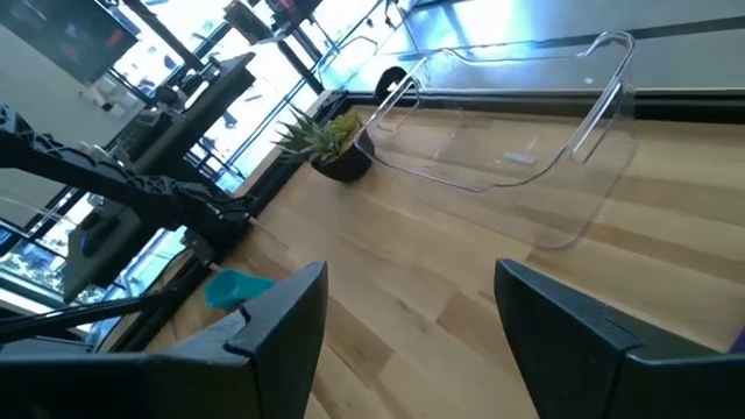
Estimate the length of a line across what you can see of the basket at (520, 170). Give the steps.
Physical size: about 35.0 cm
Opposite edges: (356, 142), (632, 139)
Size in pixels = sqrt((632 - 356)^2 + (142 - 139)^2) = 276 px
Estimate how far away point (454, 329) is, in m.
0.348
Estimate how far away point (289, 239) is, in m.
0.608
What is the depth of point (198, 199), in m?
0.656
